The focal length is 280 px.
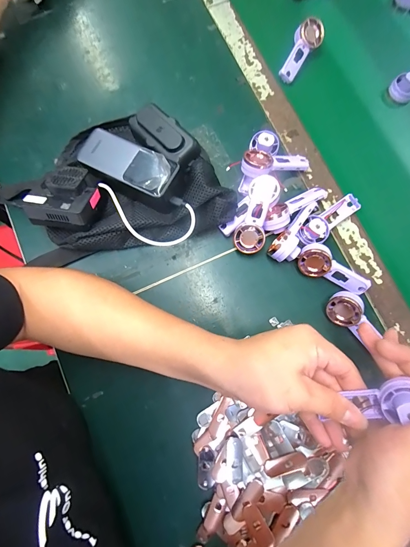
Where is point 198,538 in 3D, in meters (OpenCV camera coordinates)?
(-0.008, 0.305, 0.323)

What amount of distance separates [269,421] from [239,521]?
0.114 meters

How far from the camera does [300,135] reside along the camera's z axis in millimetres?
415

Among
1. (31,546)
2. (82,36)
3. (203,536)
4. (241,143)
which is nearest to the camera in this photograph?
(31,546)

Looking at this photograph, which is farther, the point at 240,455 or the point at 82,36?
the point at 82,36

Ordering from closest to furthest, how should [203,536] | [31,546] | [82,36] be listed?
[31,546], [203,536], [82,36]

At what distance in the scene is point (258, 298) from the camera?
14.90 inches

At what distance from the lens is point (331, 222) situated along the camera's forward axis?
38.5 centimetres

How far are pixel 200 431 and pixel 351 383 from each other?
186 mm

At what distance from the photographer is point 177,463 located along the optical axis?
1.097 ft

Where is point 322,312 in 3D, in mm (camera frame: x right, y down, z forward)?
(156, 52, 370)

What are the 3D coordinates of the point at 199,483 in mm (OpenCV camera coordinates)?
(-6, 248, 330)

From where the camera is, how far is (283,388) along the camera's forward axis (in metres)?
0.238

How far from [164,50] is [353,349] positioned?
1.713ft

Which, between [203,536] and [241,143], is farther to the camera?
[241,143]

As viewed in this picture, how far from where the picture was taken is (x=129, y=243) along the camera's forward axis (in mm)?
380

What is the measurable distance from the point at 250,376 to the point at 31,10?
62.6 cm

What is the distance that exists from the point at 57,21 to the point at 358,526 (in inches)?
29.46

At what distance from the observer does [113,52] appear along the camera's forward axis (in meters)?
0.442

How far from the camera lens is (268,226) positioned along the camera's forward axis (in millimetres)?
361

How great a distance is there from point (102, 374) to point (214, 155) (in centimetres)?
33.8

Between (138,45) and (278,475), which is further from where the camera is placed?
(138,45)

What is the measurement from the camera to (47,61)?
433 mm
